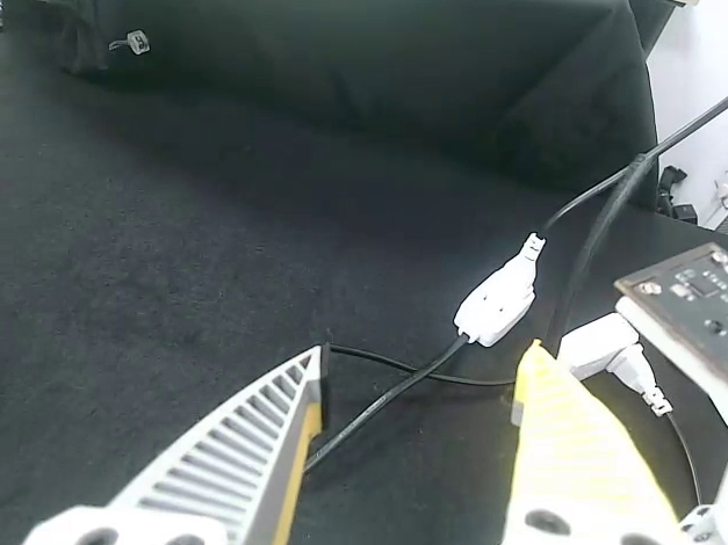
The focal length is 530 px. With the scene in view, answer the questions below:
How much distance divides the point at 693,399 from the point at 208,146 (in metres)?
0.372

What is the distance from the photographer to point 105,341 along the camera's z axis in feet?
0.903

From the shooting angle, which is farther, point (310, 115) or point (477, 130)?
point (310, 115)

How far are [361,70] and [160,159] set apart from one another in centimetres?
16.8

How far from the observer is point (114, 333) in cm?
28.0

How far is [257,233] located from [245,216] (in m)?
0.019

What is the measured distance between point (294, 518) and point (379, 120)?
0.320 meters

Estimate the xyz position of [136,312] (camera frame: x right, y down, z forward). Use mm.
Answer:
(-126, 22, 291)

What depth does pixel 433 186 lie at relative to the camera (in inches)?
16.63

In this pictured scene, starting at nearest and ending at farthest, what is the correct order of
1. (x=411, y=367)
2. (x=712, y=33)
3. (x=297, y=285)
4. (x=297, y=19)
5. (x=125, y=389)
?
(x=125, y=389)
(x=411, y=367)
(x=297, y=285)
(x=297, y=19)
(x=712, y=33)

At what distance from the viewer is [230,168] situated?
1.290 feet

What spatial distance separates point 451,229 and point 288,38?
0.196 meters

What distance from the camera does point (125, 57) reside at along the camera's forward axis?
44.7 centimetres

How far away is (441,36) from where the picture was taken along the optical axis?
0.372 m

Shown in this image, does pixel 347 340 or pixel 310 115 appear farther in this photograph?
pixel 310 115

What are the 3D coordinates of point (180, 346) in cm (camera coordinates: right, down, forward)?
(-9.8, 3.9, 28.1)

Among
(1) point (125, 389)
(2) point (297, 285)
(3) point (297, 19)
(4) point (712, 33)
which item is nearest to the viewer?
(1) point (125, 389)

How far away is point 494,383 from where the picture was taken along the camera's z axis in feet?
0.978

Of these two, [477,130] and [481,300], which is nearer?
[481,300]

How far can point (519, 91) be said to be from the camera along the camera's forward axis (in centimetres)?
38.8

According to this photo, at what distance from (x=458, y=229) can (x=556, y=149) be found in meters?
0.105

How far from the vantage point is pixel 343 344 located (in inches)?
11.81

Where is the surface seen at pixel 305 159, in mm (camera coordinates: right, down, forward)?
(-46, -90, 418)
